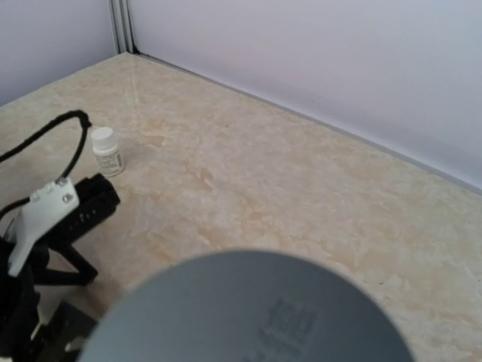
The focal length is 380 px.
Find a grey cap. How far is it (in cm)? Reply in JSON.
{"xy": [235, 305], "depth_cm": 5.5}
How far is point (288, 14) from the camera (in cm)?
56.9
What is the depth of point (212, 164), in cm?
51.2
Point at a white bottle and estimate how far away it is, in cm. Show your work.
Position in the image: (104, 139)
Edges: (99, 127), (113, 175)
Span in the image = sqrt((113 - 99)**2 + (175 - 127)**2) = 50 px
Actual span ~ 6.5 cm
Distance = focal length * actual span / span in the image = 380 * 6.5 / 50 = 49.4 cm
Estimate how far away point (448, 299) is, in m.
0.347
